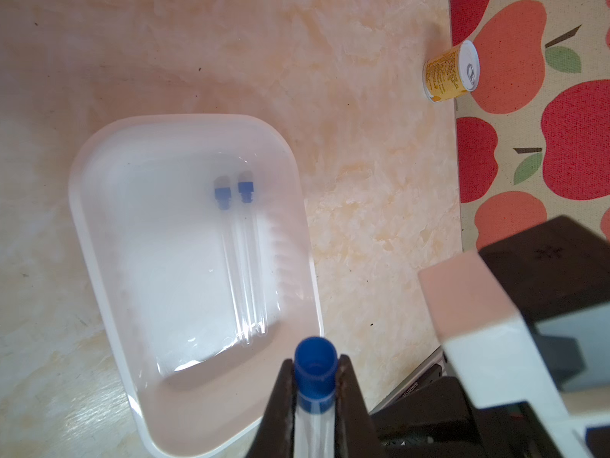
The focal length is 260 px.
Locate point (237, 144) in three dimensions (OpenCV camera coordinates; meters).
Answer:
(-0.065, -0.077, 0.247)

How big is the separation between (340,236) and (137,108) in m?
0.264

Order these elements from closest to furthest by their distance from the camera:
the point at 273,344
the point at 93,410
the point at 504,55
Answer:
the point at 93,410 < the point at 273,344 < the point at 504,55

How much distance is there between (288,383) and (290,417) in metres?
0.011

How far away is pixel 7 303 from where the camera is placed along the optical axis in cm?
18.5

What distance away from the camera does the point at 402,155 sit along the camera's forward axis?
434mm

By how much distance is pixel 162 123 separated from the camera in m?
0.176

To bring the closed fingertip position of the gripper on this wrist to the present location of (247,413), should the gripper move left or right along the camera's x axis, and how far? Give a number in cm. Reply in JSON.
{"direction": "left", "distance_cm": 5.5}

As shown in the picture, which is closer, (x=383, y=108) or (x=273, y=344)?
(x=273, y=344)

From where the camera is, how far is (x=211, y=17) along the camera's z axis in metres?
0.251

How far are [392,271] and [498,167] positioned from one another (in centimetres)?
36.0

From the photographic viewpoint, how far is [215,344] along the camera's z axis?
0.874ft

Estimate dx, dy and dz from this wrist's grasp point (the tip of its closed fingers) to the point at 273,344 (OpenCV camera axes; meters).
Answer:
(-0.036, 0.075, 0.201)

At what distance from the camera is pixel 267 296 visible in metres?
0.297

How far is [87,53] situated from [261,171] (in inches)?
6.31

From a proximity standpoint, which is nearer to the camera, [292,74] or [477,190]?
[292,74]

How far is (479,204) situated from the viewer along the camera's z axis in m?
0.602

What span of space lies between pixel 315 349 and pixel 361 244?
309mm

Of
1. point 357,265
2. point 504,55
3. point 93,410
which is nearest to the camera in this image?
point 93,410

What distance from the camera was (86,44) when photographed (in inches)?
7.89

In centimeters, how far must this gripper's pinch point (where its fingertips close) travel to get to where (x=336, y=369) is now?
1.5

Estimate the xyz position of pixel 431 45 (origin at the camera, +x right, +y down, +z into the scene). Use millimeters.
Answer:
(237, -320, 470)

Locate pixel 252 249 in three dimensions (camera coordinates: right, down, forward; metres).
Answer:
(-0.057, 0.021, 0.284)

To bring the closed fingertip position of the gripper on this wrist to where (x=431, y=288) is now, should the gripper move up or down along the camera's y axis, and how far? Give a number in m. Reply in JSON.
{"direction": "up", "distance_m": 0.033}

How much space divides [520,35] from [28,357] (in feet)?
2.674

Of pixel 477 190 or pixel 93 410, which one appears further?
pixel 477 190

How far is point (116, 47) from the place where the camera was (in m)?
0.211
